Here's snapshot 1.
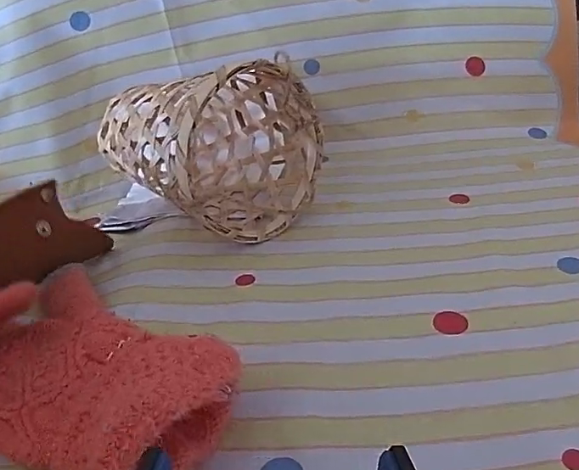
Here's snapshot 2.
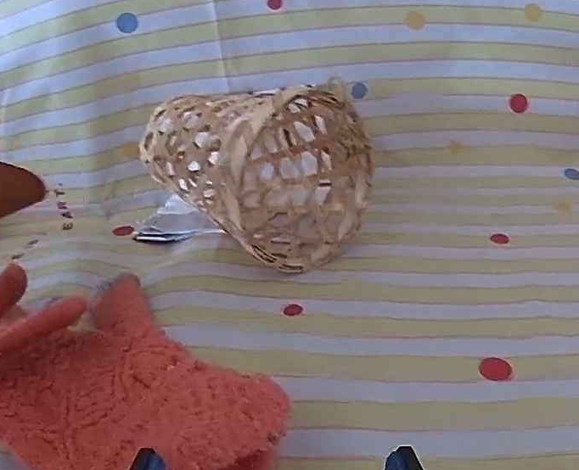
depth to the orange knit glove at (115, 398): 19 centimeters
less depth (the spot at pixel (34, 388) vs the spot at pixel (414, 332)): the spot at pixel (34, 388)
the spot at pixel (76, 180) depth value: 38 centimeters
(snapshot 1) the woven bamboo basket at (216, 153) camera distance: 24 centimeters
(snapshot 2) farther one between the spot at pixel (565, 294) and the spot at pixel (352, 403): the spot at pixel (565, 294)
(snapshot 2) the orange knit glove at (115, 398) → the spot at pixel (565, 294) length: 22 centimeters
